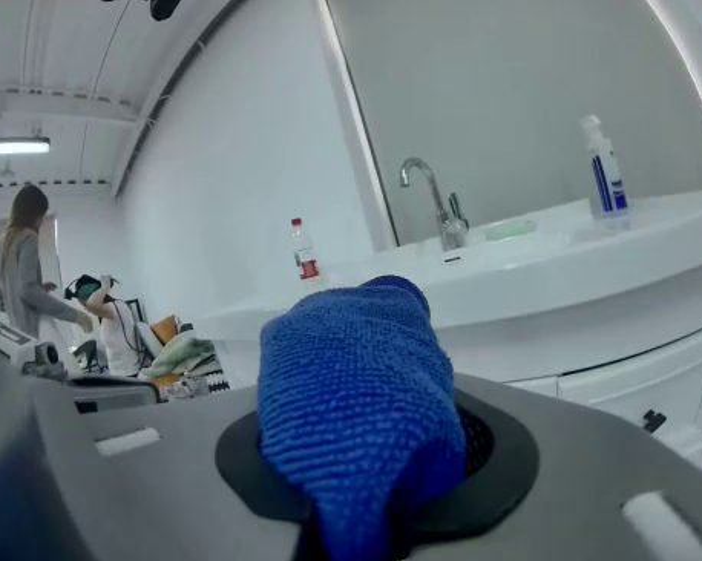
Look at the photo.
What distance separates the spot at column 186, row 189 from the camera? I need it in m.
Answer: Its depth is about 1.443 m.
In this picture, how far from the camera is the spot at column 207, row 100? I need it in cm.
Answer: Approximately 117.1 cm.
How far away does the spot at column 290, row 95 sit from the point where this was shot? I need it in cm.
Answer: 84.0 cm or so.
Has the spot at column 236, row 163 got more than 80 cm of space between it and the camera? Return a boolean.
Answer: true
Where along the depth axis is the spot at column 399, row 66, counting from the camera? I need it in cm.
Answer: Estimated at 70.8 cm.
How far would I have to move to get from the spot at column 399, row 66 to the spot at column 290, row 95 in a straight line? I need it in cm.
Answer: It comes to 49.9 cm.
